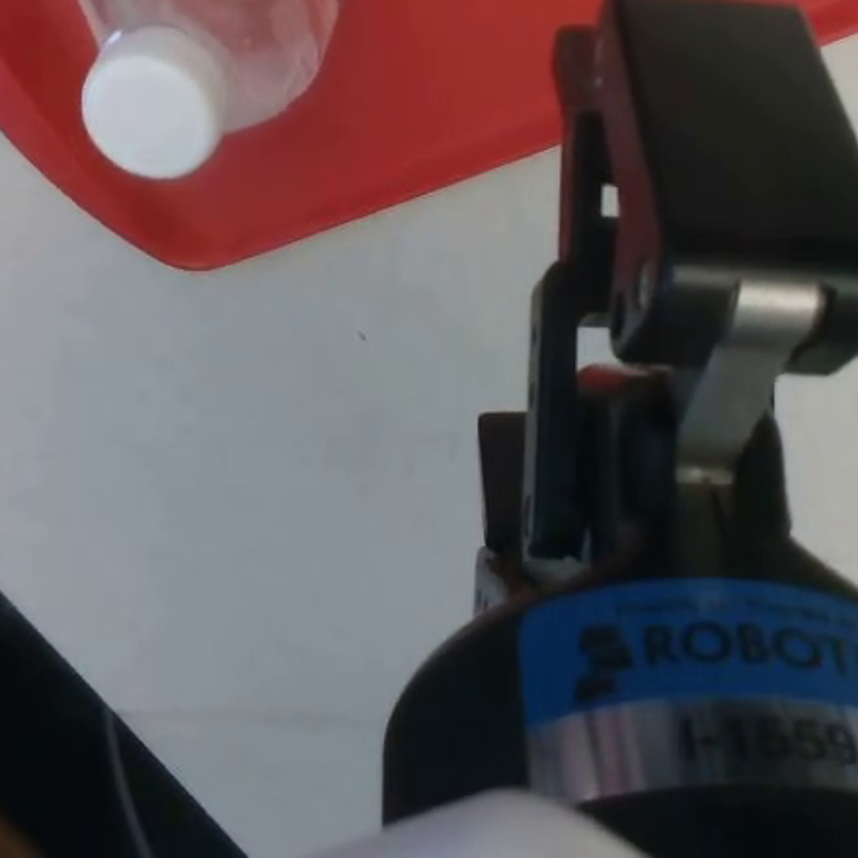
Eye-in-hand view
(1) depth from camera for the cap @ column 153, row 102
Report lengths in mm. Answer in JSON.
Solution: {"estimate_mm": 271}
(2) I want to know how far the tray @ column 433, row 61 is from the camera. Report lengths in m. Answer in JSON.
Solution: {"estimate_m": 0.496}
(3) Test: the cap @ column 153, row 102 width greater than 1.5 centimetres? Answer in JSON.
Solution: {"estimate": true}
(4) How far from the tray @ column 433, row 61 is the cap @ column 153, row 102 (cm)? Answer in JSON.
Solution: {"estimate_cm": 24.7}
